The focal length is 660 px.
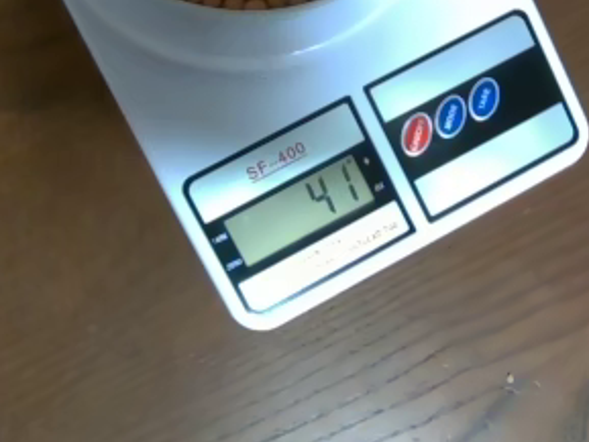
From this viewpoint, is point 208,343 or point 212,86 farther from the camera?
point 208,343

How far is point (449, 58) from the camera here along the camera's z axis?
238 millimetres

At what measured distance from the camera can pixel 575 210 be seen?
0.26 m

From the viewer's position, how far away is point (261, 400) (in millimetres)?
253

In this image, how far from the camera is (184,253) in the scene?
0.25 meters

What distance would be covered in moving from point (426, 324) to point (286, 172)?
8.2cm

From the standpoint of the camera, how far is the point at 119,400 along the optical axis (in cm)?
25.0

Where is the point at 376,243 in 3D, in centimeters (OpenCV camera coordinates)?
(3.0, 0.8, 24.1)

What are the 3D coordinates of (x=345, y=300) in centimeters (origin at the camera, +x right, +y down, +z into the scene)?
(2.0, 3.0, 25.6)

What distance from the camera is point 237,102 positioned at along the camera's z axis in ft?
0.76

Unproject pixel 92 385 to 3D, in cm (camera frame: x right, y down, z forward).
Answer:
(-7.5, 6.1, 24.9)

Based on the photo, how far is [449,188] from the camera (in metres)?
0.24

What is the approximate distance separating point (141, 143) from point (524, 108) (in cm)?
14.0

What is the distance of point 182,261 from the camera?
25.2cm

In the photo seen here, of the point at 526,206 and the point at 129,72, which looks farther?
the point at 526,206

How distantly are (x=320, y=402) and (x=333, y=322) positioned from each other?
3.0 centimetres

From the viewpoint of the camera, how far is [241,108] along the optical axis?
0.23m

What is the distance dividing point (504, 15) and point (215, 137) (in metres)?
0.12

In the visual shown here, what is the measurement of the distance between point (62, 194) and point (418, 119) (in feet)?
0.44

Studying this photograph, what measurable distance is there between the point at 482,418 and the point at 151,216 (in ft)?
0.49

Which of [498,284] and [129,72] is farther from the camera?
[498,284]
